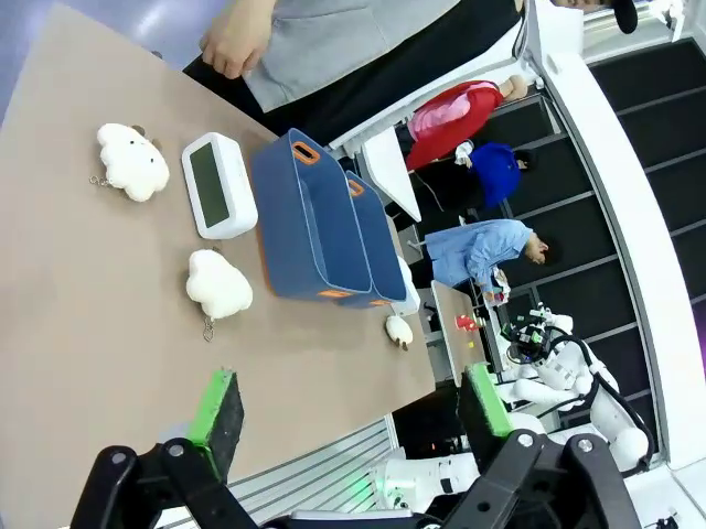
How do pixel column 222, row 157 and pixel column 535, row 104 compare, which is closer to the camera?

pixel column 222, row 157

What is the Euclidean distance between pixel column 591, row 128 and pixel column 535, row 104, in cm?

97.9

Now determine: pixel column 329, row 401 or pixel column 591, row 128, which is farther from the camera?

pixel column 591, row 128

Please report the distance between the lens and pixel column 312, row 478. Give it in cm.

76.7

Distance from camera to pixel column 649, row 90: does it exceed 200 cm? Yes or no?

yes

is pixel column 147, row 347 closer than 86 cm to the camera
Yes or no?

yes

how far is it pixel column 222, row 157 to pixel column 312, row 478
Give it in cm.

65.9

